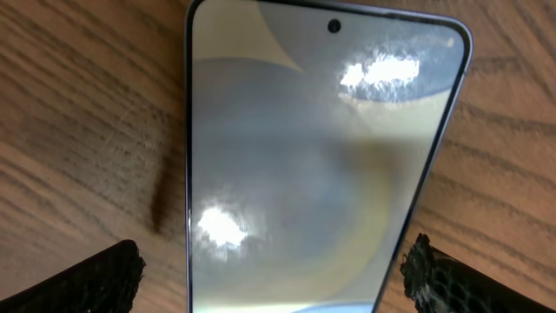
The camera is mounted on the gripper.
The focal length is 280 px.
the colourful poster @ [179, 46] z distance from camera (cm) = Can't see any colourful poster
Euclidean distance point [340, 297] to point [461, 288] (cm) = 5.4
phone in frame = Yes
